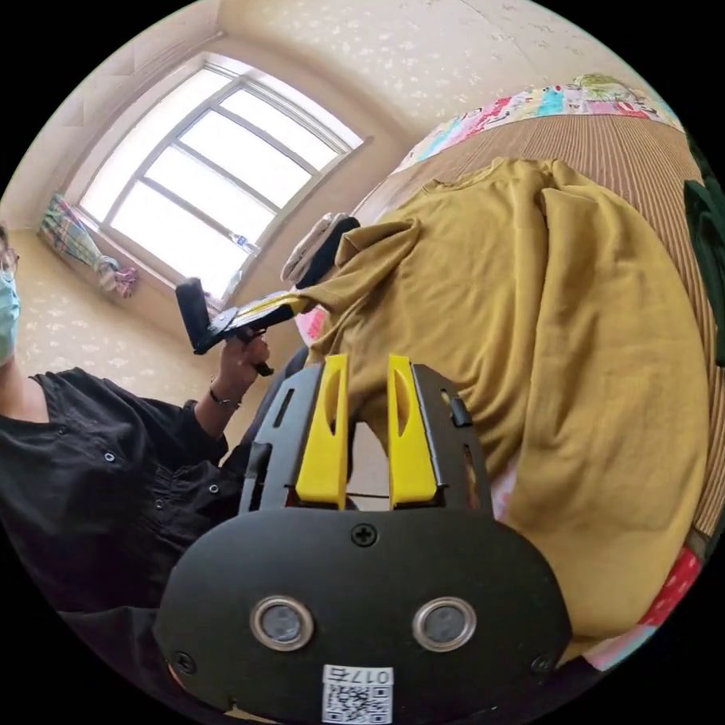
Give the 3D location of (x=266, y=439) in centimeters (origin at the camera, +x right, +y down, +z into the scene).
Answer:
(-3.5, 2.8, 7.5)

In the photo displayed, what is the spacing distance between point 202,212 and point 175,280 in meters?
0.56

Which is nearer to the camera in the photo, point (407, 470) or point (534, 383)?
point (407, 470)

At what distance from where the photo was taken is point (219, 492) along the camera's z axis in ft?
0.81

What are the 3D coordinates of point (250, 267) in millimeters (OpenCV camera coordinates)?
(-788, -669, 1376)

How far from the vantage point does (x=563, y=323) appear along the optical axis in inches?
4.67

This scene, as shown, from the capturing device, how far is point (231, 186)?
1.23 m

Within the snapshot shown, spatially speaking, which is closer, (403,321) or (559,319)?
(559,319)

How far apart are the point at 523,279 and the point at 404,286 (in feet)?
0.50

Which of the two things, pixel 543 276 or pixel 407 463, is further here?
pixel 543 276

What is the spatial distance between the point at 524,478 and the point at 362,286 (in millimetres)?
295

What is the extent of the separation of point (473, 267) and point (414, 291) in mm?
78

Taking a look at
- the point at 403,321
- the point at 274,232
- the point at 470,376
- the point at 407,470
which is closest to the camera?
the point at 407,470

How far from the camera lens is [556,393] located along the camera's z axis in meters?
0.11

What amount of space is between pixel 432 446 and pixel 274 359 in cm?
177.0

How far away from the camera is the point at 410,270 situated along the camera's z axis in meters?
0.29

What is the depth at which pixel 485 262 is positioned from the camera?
0.21 metres

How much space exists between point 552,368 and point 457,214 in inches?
11.35

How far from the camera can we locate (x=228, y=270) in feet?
4.76

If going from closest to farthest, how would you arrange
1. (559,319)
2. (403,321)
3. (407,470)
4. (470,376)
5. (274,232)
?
(407,470), (559,319), (470,376), (403,321), (274,232)

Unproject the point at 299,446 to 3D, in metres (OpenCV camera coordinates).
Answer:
(-0.022, 0.029, 0.072)

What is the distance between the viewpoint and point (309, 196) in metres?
1.32

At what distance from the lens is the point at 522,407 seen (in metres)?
0.13
